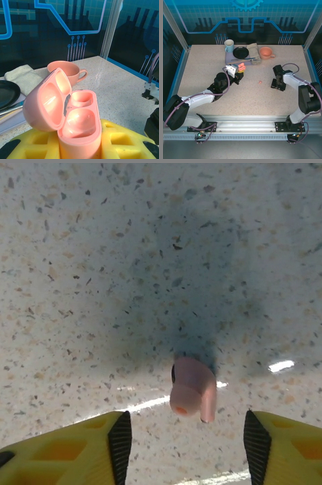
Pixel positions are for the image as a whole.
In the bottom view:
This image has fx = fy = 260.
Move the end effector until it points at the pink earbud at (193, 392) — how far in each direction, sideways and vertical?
0.3 cm right, 0.8 cm up
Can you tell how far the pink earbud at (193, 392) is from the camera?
9.6 cm
